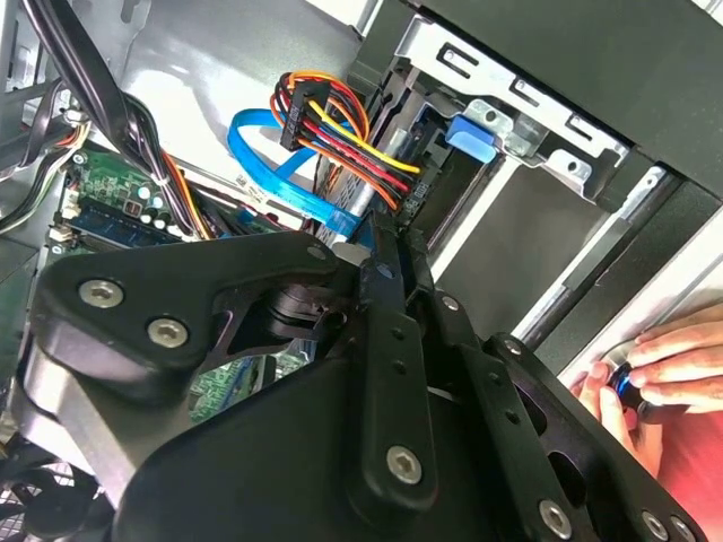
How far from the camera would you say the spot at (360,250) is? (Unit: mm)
roughly 140 millimeters
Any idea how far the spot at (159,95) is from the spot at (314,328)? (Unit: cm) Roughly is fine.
roughly 24 centimeters
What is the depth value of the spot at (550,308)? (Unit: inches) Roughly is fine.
roughly 7 inches
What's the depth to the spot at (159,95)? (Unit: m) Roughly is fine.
roughly 0.28 meters
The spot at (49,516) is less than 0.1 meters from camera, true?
no
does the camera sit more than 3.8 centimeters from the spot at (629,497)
yes
